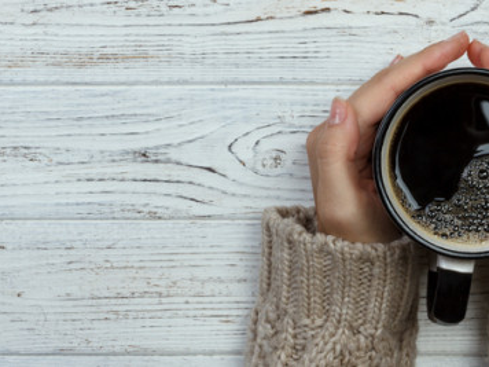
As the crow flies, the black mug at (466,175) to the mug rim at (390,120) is 5.3 cm.
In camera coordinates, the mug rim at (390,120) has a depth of 37.1 cm.
